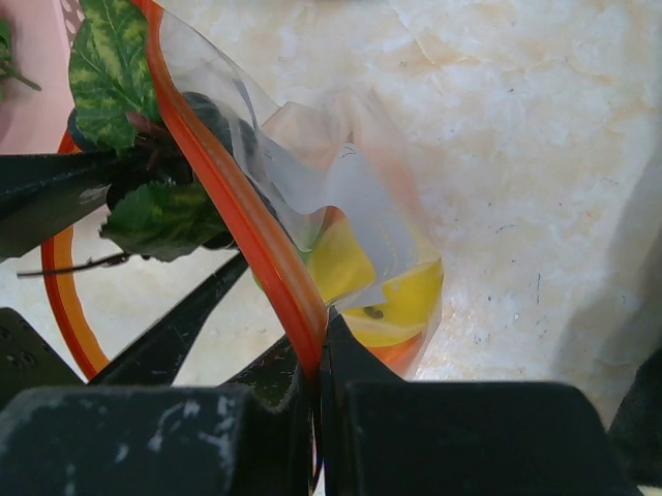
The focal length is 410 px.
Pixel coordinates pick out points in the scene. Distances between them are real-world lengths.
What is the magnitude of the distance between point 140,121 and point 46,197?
35 millimetres

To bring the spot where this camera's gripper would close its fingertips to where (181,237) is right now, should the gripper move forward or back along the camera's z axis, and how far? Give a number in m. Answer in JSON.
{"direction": "back", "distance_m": 0.019}

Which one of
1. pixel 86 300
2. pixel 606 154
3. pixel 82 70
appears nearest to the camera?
pixel 82 70

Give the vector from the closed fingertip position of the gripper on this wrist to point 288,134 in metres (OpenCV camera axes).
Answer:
(-0.031, -0.114, 0.176)

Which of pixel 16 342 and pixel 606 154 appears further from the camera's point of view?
pixel 606 154

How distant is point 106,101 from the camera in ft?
0.387

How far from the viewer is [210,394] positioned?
0.033m

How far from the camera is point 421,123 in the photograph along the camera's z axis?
32.4 centimetres

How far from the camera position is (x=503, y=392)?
1.32 inches

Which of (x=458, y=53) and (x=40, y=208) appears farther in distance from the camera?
(x=458, y=53)

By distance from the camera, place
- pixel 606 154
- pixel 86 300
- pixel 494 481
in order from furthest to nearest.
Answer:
pixel 86 300, pixel 606 154, pixel 494 481

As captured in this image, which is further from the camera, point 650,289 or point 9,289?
point 9,289

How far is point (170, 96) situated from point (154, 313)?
0.940ft

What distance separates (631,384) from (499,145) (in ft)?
0.721

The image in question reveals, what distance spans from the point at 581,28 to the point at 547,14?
0.028m

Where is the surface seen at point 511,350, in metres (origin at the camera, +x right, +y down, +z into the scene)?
(0.147, 0.081, 0.329)

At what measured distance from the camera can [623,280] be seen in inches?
12.45

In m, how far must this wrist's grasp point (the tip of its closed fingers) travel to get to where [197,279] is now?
0.232

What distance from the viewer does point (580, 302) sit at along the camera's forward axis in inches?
12.62

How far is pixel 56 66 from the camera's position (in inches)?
13.75

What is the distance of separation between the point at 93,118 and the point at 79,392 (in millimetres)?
111

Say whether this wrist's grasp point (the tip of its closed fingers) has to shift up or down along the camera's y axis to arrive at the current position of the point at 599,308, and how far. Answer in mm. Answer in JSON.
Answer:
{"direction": "down", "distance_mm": 25}

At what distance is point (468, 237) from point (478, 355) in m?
0.098

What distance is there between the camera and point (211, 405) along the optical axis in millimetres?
33

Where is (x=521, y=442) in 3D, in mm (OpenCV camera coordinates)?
(15, 15, 31)

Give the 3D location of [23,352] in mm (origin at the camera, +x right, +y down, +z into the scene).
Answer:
(-98, 32, 127)

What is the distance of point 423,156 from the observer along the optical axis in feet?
1.068
